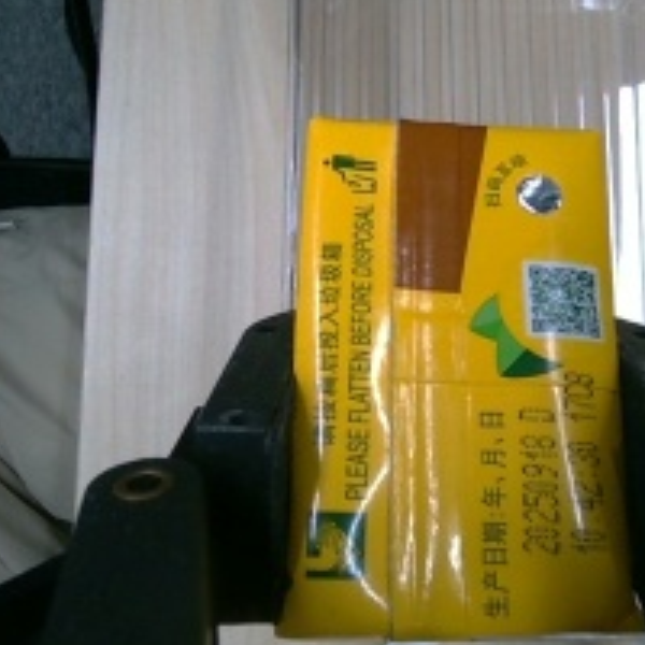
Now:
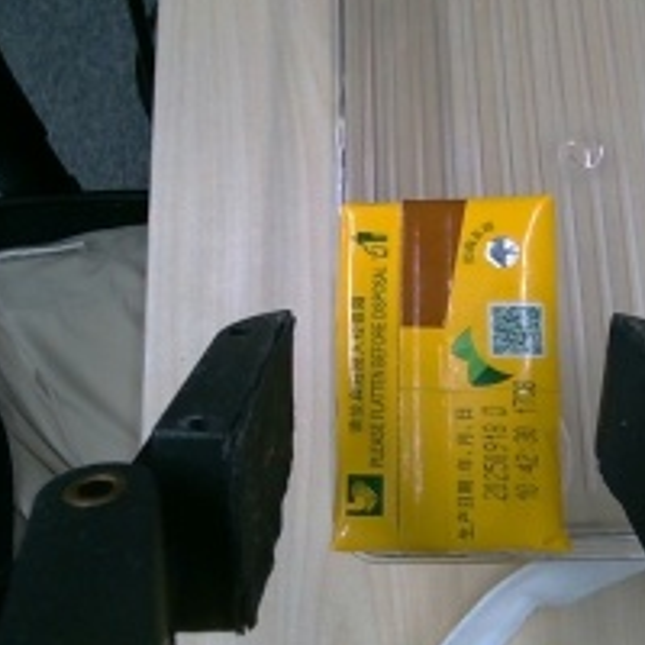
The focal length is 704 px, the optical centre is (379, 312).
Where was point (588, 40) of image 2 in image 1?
[535, 76]
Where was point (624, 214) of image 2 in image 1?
hidden
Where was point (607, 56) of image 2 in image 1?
[553, 94]
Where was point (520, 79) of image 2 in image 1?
[468, 110]
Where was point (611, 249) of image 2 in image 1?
hidden
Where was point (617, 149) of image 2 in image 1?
hidden
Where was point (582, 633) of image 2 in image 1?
out of view
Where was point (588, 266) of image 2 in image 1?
hidden
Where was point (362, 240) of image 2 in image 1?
moved
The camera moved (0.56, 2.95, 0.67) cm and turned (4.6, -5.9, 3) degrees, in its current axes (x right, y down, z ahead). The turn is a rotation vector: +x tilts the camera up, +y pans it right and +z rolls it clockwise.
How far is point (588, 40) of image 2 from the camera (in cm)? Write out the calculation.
Match in image 1: (535, 76)
Lens distortion: small
Without the rotation = (535, 76) rotated by (-4.6, 5.9, -3) degrees = (597, 122)
Disparity in y = 122 - 40 = 82 px
Pixels from centre = 122 - 312 = -190 px
Depth = (focal length * move down - pixels from centre * move ahead) / disparity = (704 * 2.95 - (-190) * 0.67) / 82 = (2076.8 - (-127.3)) / 82 = 2204.1 / 82 = 26.9 cm
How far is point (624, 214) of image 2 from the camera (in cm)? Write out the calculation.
Match in image 1: hidden, so can't triangulate
Estimated depth: about 24.7 cm
